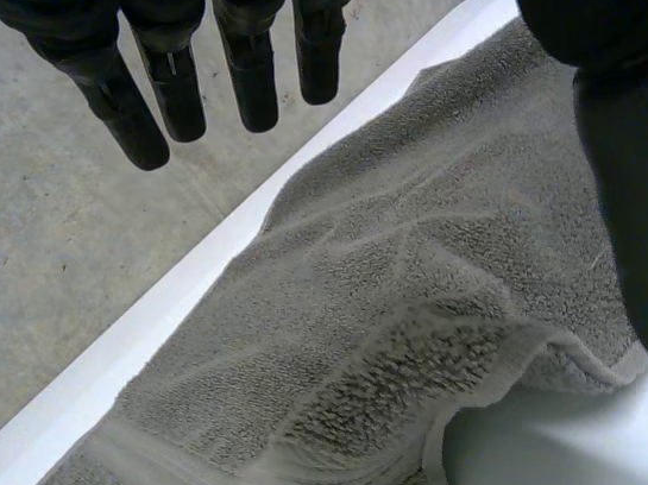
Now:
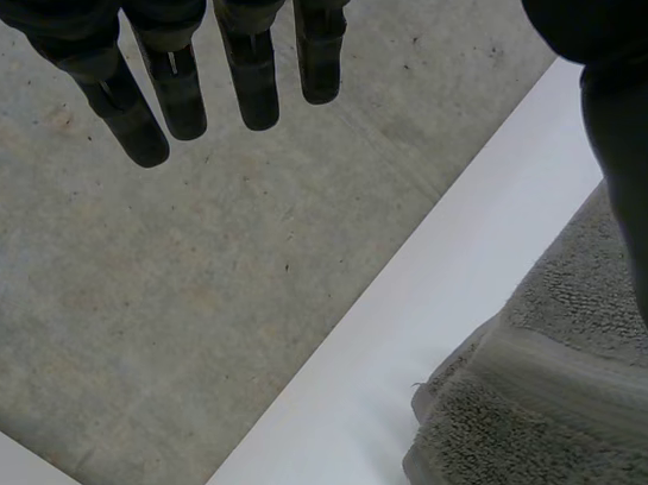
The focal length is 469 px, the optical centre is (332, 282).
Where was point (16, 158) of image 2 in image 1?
out of view
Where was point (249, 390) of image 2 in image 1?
[11, 382]
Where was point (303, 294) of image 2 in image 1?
[80, 294]
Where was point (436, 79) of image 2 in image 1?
[231, 113]
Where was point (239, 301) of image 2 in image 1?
[8, 296]
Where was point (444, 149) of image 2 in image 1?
[232, 176]
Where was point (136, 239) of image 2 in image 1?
out of view
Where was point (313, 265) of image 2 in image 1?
[92, 268]
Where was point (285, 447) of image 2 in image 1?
[35, 439]
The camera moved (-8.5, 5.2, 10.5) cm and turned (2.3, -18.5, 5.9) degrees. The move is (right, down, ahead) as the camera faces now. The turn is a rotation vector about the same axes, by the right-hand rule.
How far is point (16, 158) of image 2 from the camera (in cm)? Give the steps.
Match in image 1: out of view, so can't triangulate
Depth by eye ≈ 52.3 cm
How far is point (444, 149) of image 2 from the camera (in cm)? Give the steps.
Match in image 1: (232, 176)
Lens distortion: small
Without the rotation = (232, 176) rotated by (-2.3, 18.5, -5.9) degrees = (376, 200)
Shift in x = 376 − 444 = -68 px
Pixels from centre = 376 − 332 = 44 px
Depth = (focal length × move right − pixels from centre × move ahead) ÷ shift = (469 × (-8.5) − 44 × 10.5) ÷ (-68) = (-3986.5 − 462) ÷ (-68) = -4448.5 ÷ (-68) = 65.4 cm
